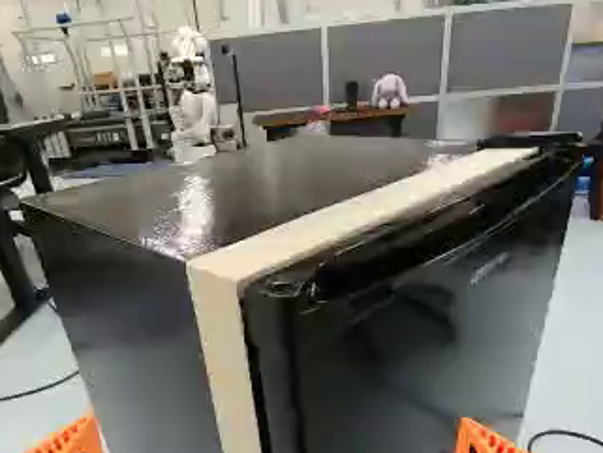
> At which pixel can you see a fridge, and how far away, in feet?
(x=410, y=427), 1.1 feet
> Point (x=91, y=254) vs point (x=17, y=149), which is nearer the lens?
point (x=91, y=254)
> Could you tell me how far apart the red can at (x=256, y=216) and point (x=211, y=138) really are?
I don't see the red can anywhere in the frame.
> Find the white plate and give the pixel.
I don't see a white plate.
